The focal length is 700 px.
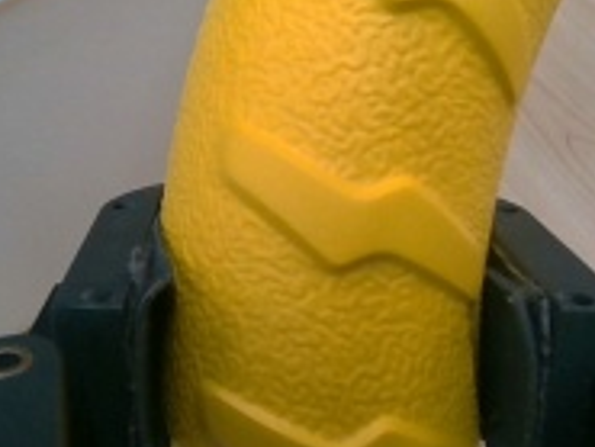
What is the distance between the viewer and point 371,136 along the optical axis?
0.070m

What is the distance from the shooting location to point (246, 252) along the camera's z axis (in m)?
0.074

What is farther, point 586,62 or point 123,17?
point 586,62

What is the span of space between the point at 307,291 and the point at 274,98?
0.020 metres

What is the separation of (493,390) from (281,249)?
0.031m

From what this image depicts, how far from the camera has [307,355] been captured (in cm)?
7.4

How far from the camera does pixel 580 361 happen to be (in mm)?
73

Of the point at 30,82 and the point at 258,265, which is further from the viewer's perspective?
the point at 30,82

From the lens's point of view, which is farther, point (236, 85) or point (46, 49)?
point (46, 49)

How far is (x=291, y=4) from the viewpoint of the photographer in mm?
71

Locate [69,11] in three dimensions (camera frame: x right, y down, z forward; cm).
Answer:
(-5.7, -5.3, 16.9)

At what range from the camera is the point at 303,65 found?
0.230ft

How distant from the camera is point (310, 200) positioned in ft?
0.234

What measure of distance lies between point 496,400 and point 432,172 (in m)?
0.028

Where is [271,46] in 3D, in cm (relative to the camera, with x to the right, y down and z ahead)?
(-0.3, -1.8, 7.1)

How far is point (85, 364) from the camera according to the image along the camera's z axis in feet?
0.235
